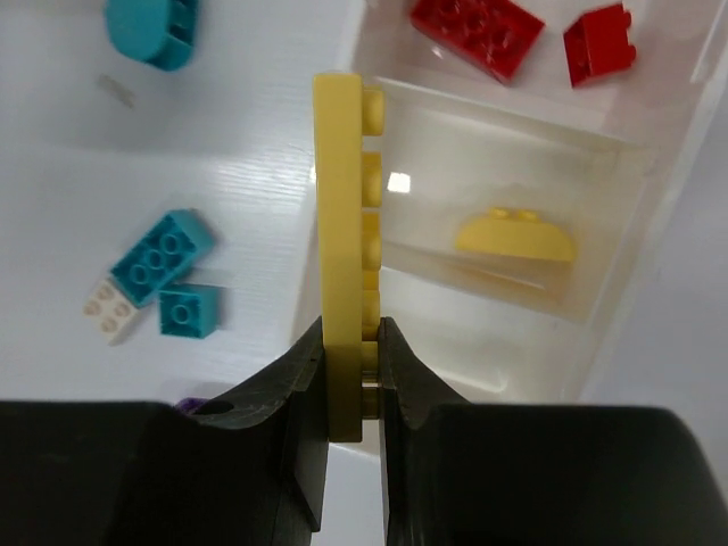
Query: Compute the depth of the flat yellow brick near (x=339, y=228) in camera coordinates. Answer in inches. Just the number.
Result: 4.3
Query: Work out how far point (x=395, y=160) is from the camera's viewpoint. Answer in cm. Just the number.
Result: 27.3
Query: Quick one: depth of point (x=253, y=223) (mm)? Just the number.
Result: 298
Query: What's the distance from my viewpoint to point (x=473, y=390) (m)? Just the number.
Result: 0.292
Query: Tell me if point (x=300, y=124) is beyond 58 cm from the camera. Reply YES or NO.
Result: NO
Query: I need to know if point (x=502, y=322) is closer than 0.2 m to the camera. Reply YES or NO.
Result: NO
